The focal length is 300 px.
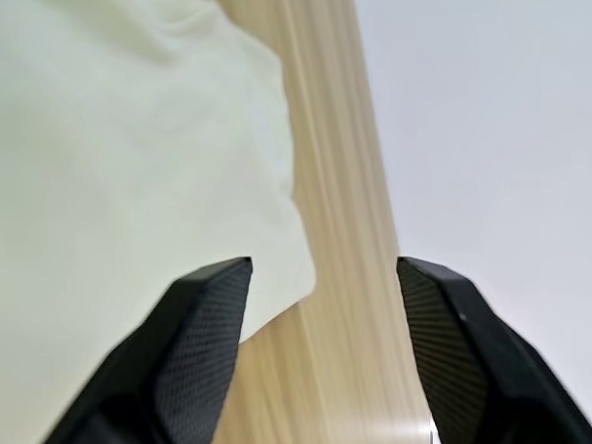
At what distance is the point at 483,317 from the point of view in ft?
0.195

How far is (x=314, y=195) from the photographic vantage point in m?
0.338

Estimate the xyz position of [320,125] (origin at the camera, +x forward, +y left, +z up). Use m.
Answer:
(0.382, -0.031, 0.121)

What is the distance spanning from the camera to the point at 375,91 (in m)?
0.607

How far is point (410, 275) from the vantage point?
8.7cm

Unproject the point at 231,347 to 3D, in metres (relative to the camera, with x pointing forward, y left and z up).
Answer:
(0.079, 0.018, -0.035)

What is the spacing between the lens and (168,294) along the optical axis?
0.069 m

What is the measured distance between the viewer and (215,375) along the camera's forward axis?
68mm

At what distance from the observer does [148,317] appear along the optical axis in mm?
63

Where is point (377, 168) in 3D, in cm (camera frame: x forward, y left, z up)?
(59.3, -16.2, 10.5)

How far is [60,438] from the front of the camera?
0.045 m

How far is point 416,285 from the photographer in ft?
0.264
